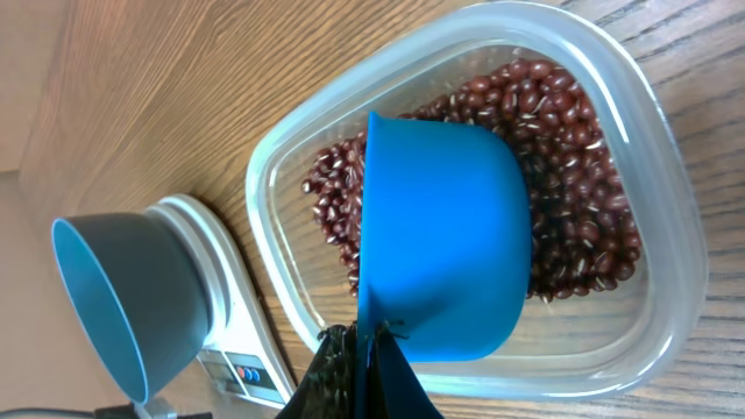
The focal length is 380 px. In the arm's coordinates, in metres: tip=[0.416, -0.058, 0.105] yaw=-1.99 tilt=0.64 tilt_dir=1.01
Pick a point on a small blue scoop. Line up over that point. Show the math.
Small blue scoop: pixel (446, 213)
Where the gripper would land: (510, 218)
Error right in the picture ≈ 0.005 m, ignoring height (the point only appears left of the landing spot because of the viewpoint)
Error up in the picture ≈ 0.028 m
Picture right, in the arm's axes = (cos(yaw), sin(yaw)) = (cos(-1.99), sin(-1.99)) = (-0.407, -0.913)
Picture up, in the arm's axes = (-sin(yaw), cos(yaw)) = (0.913, -0.407)
Move = error right · picture right + error up · picture up = 0.005 · (-0.407, -0.913) + 0.028 · (0.913, -0.407) = (0.024, -0.016) m
New position = tip + move = (0.416, -0.058) + (0.024, -0.016) = (0.440, -0.074) m
Distance to move = √(0.024² + (-0.016)²) = 0.029 m
Lined up to begin with (within 0.02 m)? 0.029 ≥ 0.02, so no
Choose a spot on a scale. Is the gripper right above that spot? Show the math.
Scale: pixel (239, 356)
Where the gripper would land: (510, 218)
Error right in the picture ≈ -0.225 m
Error up in the picture ≈ -0.190 m
Picture right, in the arm's axes = (cos(yaw), sin(yaw)) = (cos(-1.99), sin(-1.99)) = (-0.407, -0.913)
Picture up, in the arm's axes = (-sin(yaw), cos(yaw)) = (0.913, -0.407)
Move = error right · picture right + error up · picture up = -0.225 · (-0.407, -0.913) + (-0.190) · (0.913, -0.407) = (-0.082, 0.283) m
New position = tip + move = (0.416, -0.058) + (-0.082, 0.283) = (0.334, 0.225) m
Distance to move = √((-0.082)² + 0.283²) = 0.295 m
Lined up (within 0.02 m)? 0.295 ≥ 0.02, so no
